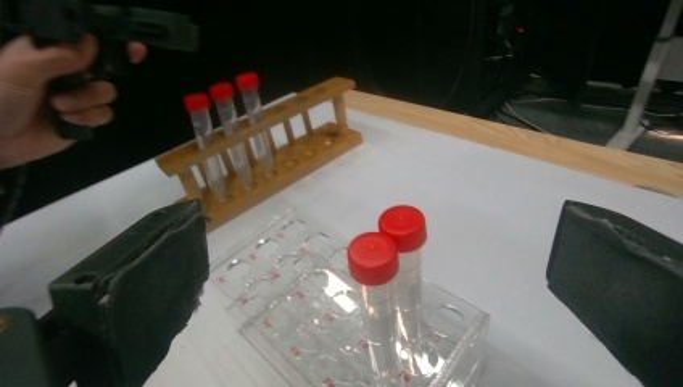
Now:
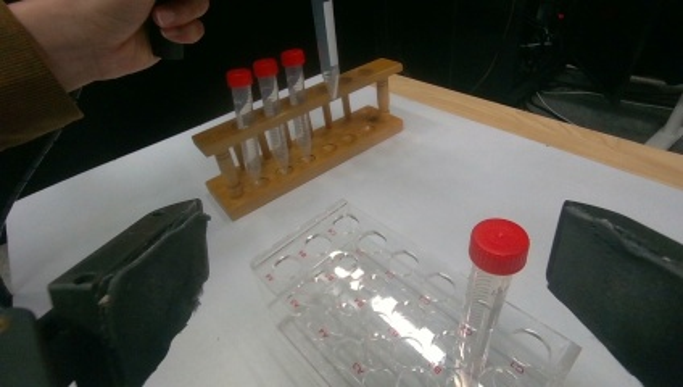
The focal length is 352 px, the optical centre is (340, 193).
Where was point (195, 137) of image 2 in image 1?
[158, 160]
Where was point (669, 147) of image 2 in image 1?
[629, 146]
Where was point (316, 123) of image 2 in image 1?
[279, 141]
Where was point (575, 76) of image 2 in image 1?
[540, 84]
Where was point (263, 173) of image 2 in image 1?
[228, 190]
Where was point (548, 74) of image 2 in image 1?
[514, 84]
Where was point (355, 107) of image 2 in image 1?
[316, 124]
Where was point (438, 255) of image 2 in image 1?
hidden
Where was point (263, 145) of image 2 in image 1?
[227, 164]
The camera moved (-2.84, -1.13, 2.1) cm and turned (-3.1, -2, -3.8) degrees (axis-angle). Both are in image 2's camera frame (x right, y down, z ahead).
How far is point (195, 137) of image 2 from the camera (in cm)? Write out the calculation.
Match in image 1: (158, 160)
Lens distortion: small
With the camera's turn undone = (158, 160) rotated by (3.1, 2, 3.8) degrees = (175, 130)
Disparity in x = 175 - 195 = -20 px
Pixels from centre = 175 - 340 = -165 px
Depth = (focal length * move right - pixels from centre * move ahead) / disparity = (352 * (-2.84) - (-165) * 2.1) / (-20) = (-999.68 - (-346.5)) / (-20) = -653.18 / (-20) = 32.7 cm
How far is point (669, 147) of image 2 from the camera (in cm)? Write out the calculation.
Match in image 1: (629, 146)
Lens distortion: small
With the camera's turn undone = (629, 146) rotated by (3.1, 2, 3.8) degrees = (656, 145)
Disparity in x = 656 - 669 = -13 px
Pixels from centre = 656 - 340 = 316 px
Depth = (focal length * move right - pixels from centre * move ahead) / disparity = (352 * (-2.84) - 316 * 2.1) / (-13) = (-999.68 - 663.6) / (-13) = -1663.28 / (-13) = 127.9 cm
